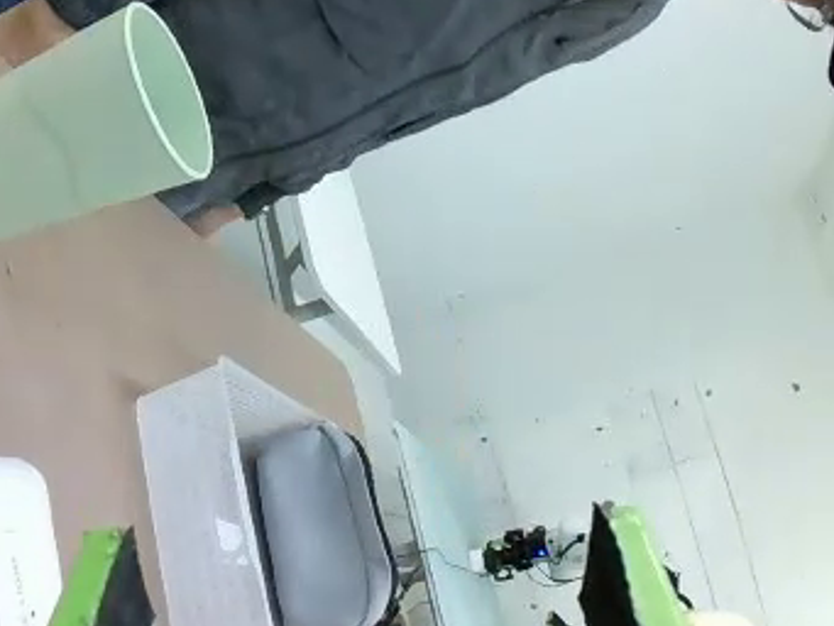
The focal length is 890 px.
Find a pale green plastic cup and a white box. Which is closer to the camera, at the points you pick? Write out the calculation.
Pale green plastic cup: pixel (89, 128), depth ≈ 37.1 cm
White box: pixel (204, 421), depth ≈ 59.5 cm
Depths: 37.1 < 59.5
Closer to the camera: pale green plastic cup
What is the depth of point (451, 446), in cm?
382.1
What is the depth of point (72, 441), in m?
0.530
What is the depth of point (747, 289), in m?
3.503
